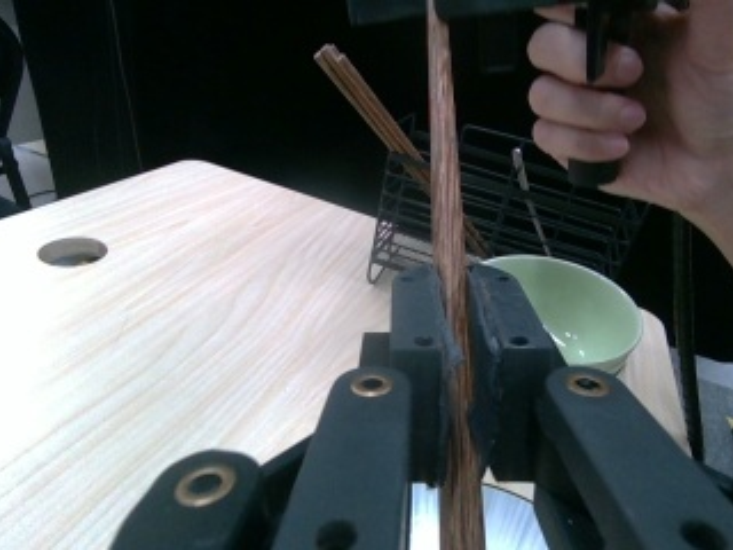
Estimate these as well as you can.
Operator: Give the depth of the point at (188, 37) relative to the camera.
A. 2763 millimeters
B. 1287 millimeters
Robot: B
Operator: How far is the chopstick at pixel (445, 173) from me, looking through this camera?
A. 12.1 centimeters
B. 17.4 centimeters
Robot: A
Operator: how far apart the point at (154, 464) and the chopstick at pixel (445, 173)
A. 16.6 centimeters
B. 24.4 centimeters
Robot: B
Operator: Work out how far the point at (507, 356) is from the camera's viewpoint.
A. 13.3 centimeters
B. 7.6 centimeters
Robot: B
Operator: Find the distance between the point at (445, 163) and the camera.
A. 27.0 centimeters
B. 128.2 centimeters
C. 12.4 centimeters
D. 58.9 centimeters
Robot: C
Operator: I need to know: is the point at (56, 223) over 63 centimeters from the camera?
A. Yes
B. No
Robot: B
